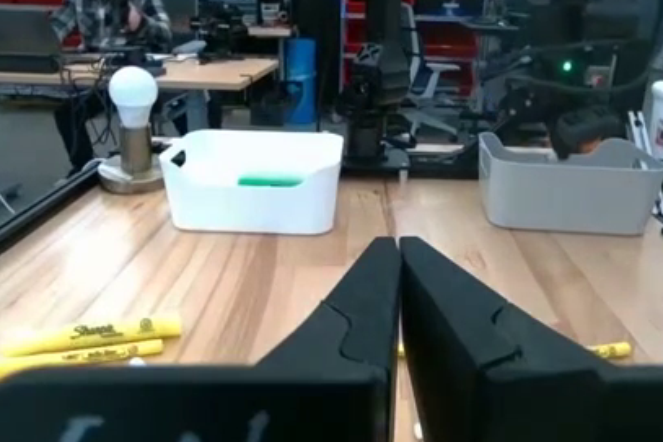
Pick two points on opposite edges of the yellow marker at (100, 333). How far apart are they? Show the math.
Actual span ~ 12.9 cm
Edge pixels: (1, 346), (179, 324)
Span in pixels = sqrt((179 - 1)**2 + (346 - 324)**2) = 179 px
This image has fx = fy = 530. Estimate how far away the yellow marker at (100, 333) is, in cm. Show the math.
Depth = focal length * actual span / span in pixels = 530 * 12.9 / 179 = 38.2 cm
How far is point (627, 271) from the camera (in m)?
0.523
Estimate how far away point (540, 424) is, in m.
0.046
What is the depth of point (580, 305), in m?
0.462
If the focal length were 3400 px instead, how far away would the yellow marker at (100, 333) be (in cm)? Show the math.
Depth = focal length * actual span / span in pixels = 3400 * 12.9 / 179 = 245.0 cm
